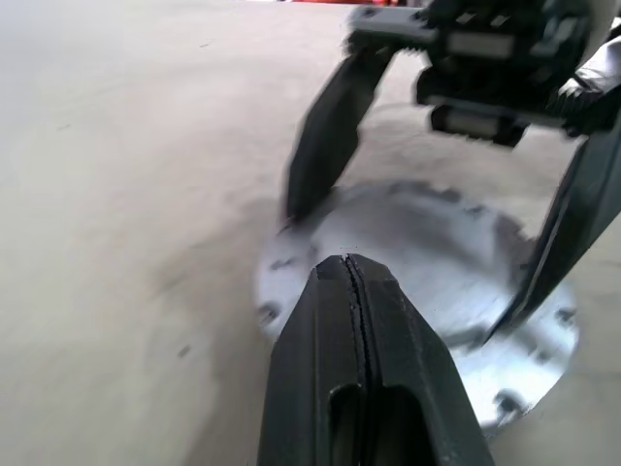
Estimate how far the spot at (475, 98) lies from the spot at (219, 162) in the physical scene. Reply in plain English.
The spot at (219, 162) and the spot at (475, 98) are 0.122 m apart.
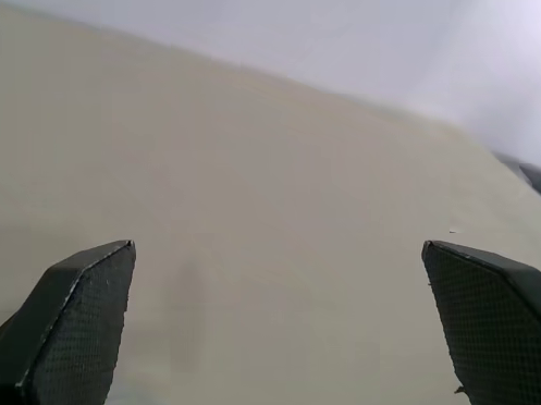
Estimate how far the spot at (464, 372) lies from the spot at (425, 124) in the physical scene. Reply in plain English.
The spot at (425, 124) and the spot at (464, 372) are 0.732 m apart.
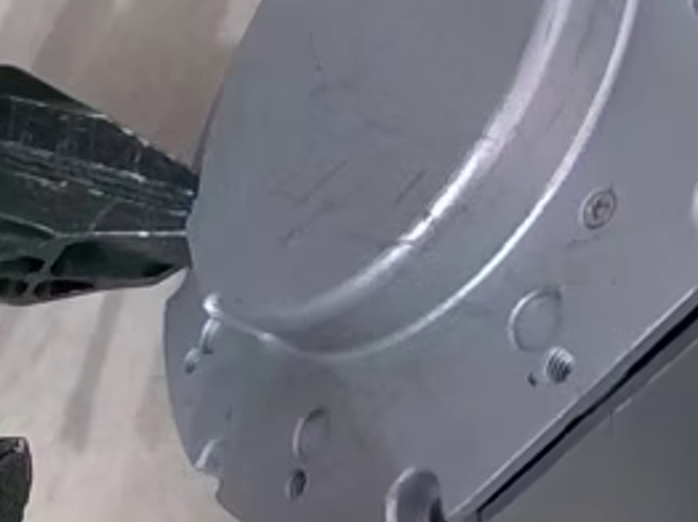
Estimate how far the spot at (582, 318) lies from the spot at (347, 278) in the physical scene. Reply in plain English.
The spot at (347, 278) and the spot at (582, 318) are 0.024 m apart.
